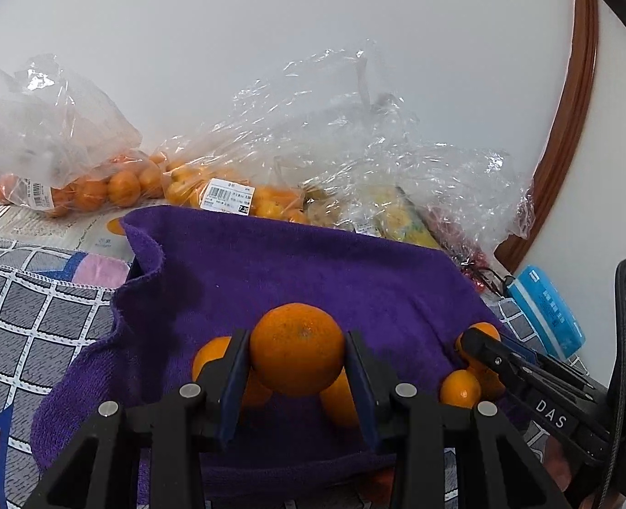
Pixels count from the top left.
* **viewer distance to the white wall at (301, 39) (inches):** 11
* **depth of pixel (243, 275) (inches):** 9
* **pixel (197, 182) vs pixel (310, 468) closest:** pixel (310, 468)
* **larger camera distance pixel (108, 89) or pixel (114, 446):** pixel (108, 89)
* **farther target (pixel (433, 277), pixel (254, 290)):** pixel (433, 277)
* **pixel (243, 275)–the white wall at (301, 39) distance (inches):** 12
